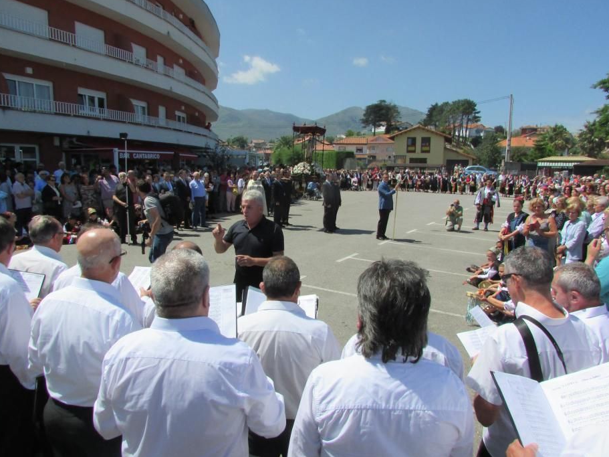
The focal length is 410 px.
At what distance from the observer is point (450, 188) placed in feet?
111

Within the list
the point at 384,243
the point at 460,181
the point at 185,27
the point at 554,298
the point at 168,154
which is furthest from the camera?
the point at 460,181

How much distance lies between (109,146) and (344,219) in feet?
42.8

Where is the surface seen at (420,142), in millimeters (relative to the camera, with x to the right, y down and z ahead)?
(18281, -13535, 64319)

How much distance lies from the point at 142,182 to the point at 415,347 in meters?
6.40

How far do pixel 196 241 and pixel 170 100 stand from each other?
19.5 m

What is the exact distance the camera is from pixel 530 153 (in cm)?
7102

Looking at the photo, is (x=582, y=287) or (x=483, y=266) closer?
(x=582, y=287)

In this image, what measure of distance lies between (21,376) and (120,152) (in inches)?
704

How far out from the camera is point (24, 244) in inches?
333

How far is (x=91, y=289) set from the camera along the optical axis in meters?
2.24

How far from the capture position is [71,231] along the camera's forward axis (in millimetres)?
10535

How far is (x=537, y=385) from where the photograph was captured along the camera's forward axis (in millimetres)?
1635

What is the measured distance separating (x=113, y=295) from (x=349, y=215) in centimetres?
1519

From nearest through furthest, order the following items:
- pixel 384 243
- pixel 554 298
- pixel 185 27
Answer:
pixel 554 298, pixel 384 243, pixel 185 27

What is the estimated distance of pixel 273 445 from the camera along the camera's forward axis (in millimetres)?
2372

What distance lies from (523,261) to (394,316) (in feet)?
3.94

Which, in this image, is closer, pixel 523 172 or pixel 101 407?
pixel 101 407

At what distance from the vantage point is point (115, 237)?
2.50 m

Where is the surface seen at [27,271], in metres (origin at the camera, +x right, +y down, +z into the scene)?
(-2.02, 0.32, 2.97)

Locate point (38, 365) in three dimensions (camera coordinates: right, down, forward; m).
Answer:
(-1.48, 0.76, 2.26)

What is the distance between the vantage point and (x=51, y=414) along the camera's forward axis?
2.19 metres

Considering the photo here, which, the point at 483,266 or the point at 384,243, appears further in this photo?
the point at 384,243
